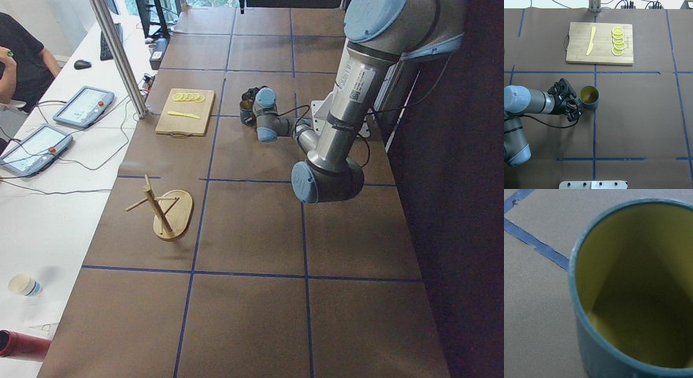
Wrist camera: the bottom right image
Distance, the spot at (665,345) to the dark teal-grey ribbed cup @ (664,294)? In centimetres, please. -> 3.5 centimetres.
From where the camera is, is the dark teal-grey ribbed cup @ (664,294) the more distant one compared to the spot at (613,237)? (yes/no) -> Yes.
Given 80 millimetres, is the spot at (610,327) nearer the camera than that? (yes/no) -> No.
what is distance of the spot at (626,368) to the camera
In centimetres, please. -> 11.0 centimetres.
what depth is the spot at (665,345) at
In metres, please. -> 0.200 metres.
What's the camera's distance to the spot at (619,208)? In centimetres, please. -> 13.6 centimetres.
